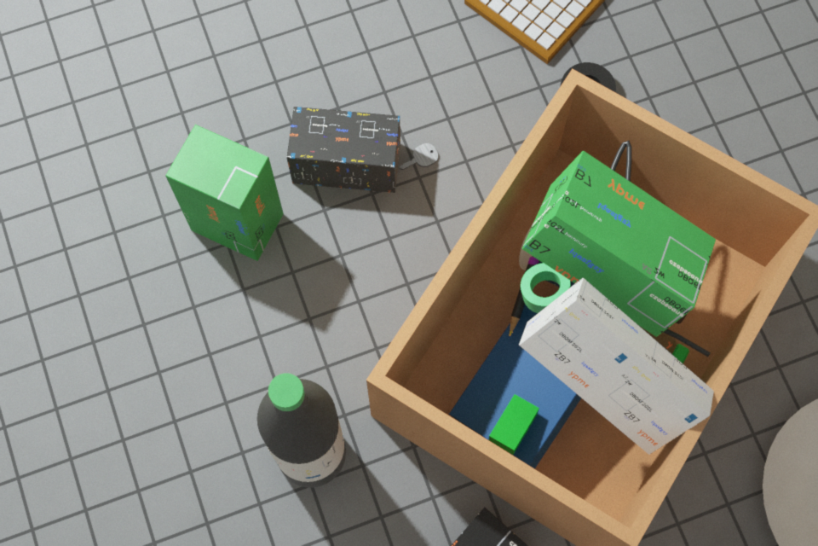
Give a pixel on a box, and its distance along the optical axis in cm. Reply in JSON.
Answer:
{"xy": [621, 244], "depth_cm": 119.7}

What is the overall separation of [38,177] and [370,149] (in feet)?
1.309

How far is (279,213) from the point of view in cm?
142.7

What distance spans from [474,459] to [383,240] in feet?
1.024

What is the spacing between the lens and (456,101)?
1.493m

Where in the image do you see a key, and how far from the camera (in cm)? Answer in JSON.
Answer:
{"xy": [423, 156], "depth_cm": 146.6}

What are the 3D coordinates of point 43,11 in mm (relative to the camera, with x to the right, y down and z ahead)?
(-450, -322, 1531)

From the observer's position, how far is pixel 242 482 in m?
1.349

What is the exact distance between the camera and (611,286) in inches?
48.01

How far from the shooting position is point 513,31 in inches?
59.35

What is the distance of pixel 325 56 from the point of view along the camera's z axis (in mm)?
1512

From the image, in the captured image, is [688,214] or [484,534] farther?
[688,214]

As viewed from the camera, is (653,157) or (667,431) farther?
(653,157)

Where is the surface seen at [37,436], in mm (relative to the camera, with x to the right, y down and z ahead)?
(-407, 179, 1364)

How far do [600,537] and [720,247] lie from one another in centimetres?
40.0

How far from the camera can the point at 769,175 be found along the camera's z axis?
1.463 m

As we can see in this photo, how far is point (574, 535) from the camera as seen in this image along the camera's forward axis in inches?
50.43

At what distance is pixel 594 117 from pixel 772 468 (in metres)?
0.425

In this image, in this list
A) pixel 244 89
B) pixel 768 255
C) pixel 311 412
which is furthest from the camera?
pixel 244 89
